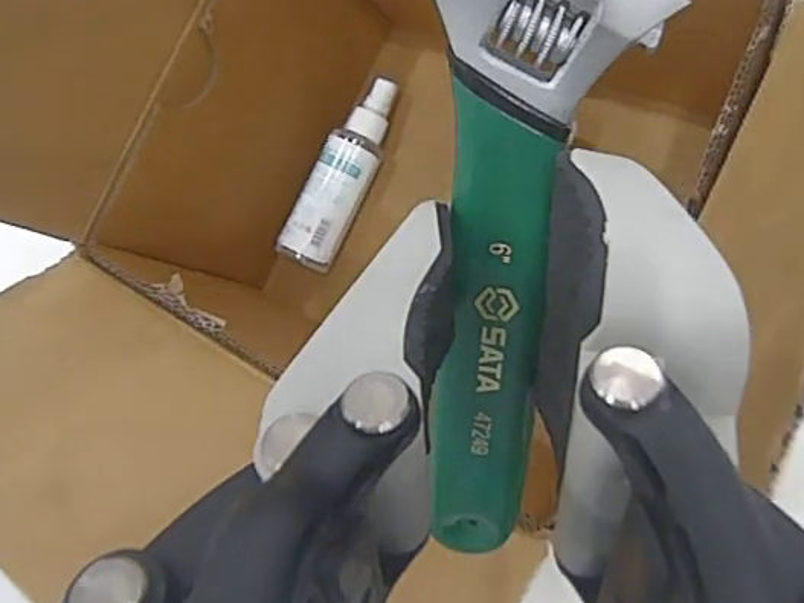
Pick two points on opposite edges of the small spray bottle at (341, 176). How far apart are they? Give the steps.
Real size: about 13.9 cm
Edge pixels: (299, 262), (389, 80)
Size in pixels = sqrt((389 - 299)^2 + (262 - 80)^2) = 203 px
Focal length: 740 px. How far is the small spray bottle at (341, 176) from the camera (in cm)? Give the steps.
Depth = focal length * real size / size in pixels = 740 * 13.9 / 203 = 50.7 cm
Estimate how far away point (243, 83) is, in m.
0.450
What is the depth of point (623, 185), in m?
0.111
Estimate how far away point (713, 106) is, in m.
0.430
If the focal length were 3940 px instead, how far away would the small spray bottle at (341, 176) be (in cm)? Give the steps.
Depth = focal length * real size / size in pixels = 3940 * 13.9 / 203 = 269.8 cm
